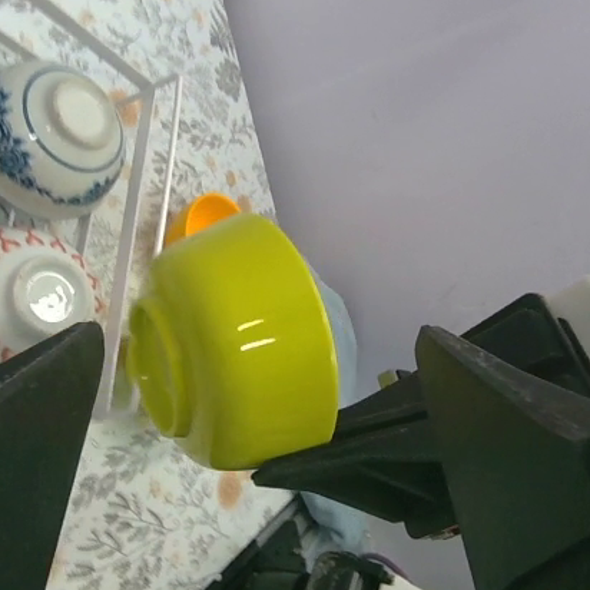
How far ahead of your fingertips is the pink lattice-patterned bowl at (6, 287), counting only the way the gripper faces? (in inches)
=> 4.4 in
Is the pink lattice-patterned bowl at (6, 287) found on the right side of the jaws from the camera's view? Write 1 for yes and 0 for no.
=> 0
